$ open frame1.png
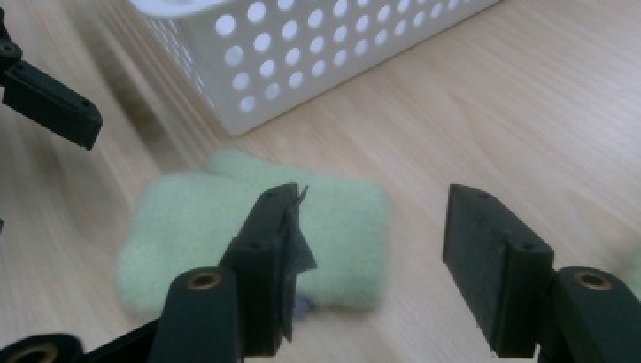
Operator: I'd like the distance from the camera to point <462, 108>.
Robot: Maybe 8.7 in.
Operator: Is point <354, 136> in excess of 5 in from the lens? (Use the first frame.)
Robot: Yes
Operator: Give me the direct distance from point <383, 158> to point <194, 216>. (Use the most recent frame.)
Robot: That's roughly 3.9 in.
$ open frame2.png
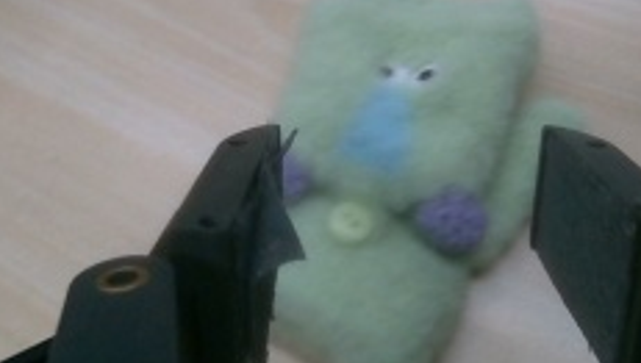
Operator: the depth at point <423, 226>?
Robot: I'd estimate 5.8 in.
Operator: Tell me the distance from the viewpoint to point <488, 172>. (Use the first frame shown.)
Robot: It's 7.7 in away.
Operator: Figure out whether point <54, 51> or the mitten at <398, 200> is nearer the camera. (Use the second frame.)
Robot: The mitten at <398, 200> is closest.
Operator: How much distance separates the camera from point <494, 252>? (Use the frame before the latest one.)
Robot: 2.9 in from the camera.
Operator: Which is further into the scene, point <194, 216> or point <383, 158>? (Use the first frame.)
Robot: Point <383, 158> lies farther out.
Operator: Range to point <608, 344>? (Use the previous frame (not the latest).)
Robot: 2.0 in from the camera.
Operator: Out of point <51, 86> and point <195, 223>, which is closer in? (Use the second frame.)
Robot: Pretty sure it's point <195, 223>.
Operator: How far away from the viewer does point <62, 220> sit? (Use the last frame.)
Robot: Depth: 7.3 in.
